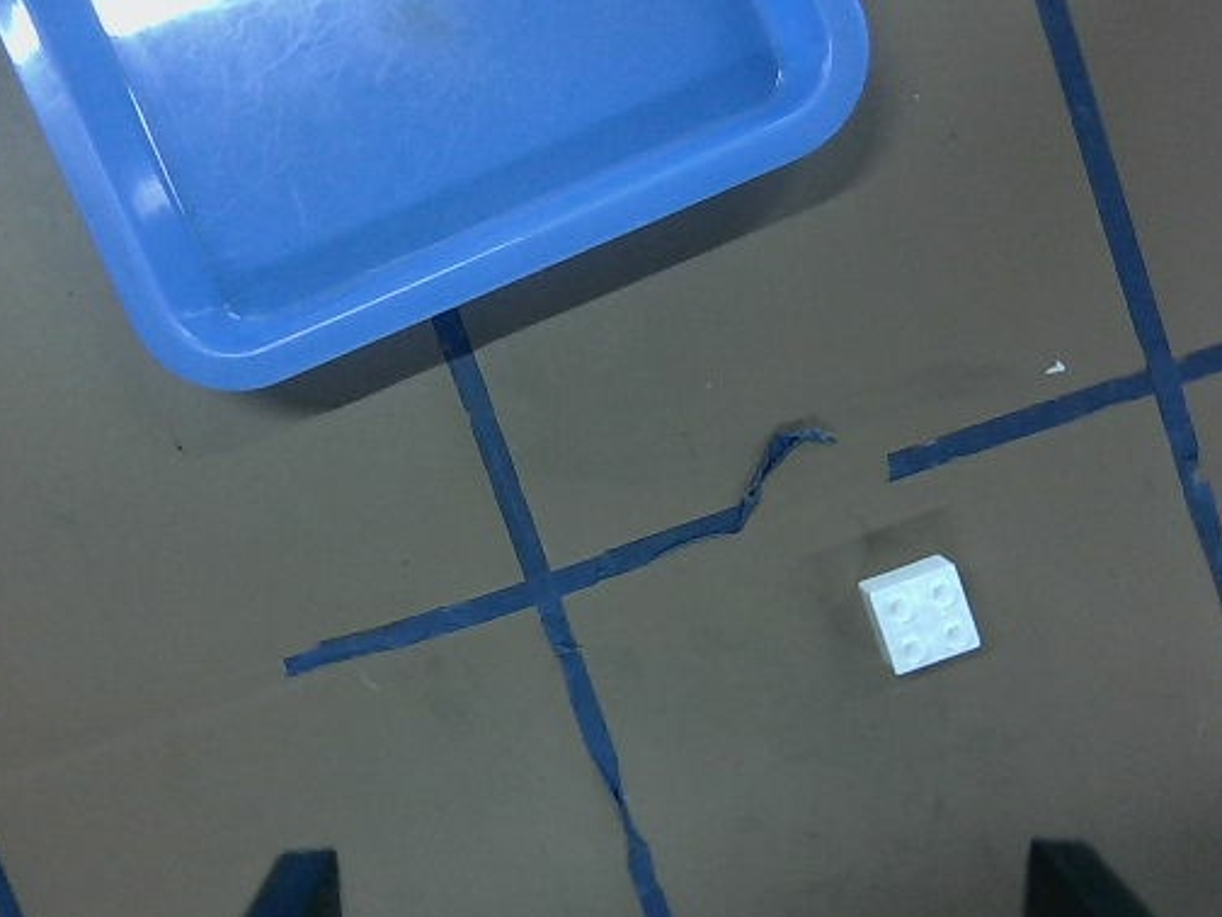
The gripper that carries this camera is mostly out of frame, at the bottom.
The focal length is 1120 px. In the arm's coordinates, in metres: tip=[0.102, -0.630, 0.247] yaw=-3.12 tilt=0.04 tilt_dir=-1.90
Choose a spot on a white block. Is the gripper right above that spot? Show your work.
White block: pixel (915, 605)
Spot straight below the gripper: (621, 590)
Gap right in the image ~ 0.107 m
Gap up in the image ~ -0.007 m
Image right, in the arm's axes = (cos(yaw), sin(yaw)) = (cos(-3.12), sin(-3.12)) = (-1.000, -0.022)
Image up, in the arm's axes = (-sin(yaw), cos(yaw)) = (0.022, -1.000)
Move = gap right * image right + gap up * image up = 0.107 * (-1.000, -0.022) + (-0.007) * (0.022, -1.000) = (-0.107, 0.005) m
Target = tip + move = (0.102, -0.630) + (-0.107, 0.005) = (-0.005, -0.625) m
Length of the move = sqrt((-0.107)**2 + 0.005**2) = 0.107 m
Lined up (within 0.02 m)? 0.107 >= 0.02, so no
